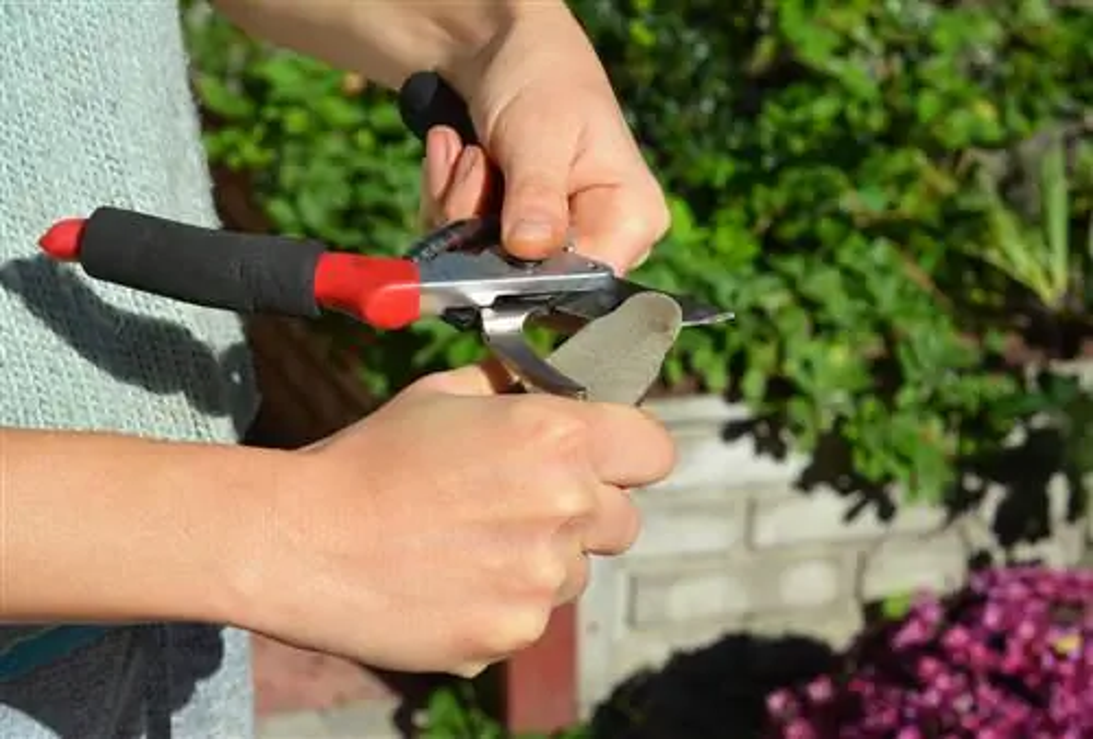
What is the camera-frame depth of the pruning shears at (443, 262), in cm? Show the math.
Edge pixels: (56, 222), (658, 375)
Real size parallel to the image plane ≈ 34.2 cm
Apparent size = √((658 - 56)² + (375 - 222)²) = 621 px
Focal length ≈ 1780 px
Depth = focal length · real size / apparent size = 1780 · 34.2 / 621 = 98.0 cm
